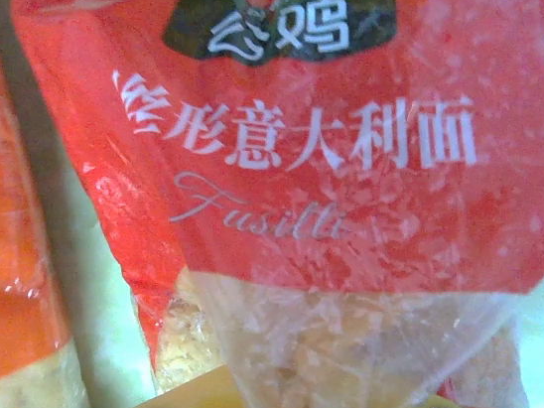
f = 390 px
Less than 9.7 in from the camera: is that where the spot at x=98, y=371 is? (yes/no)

yes

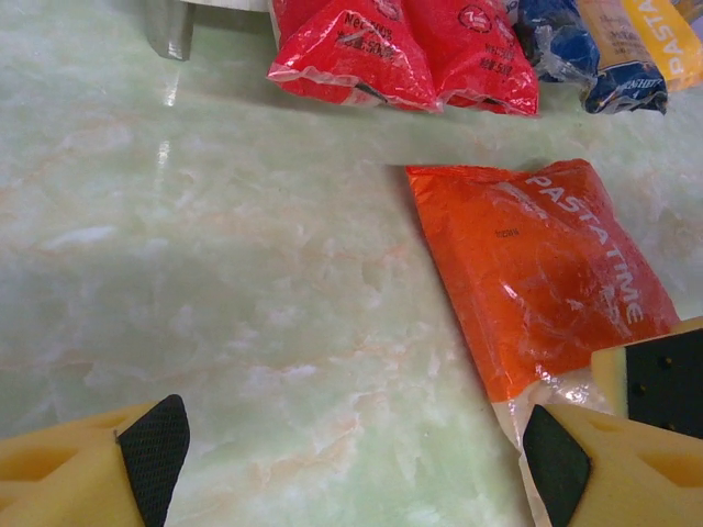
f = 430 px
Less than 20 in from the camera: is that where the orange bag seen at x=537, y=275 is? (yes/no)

yes

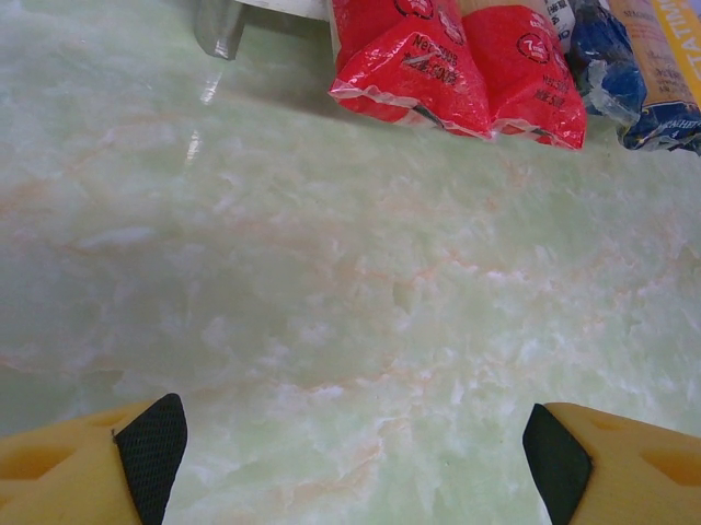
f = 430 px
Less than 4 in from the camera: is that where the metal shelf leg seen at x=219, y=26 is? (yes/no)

no

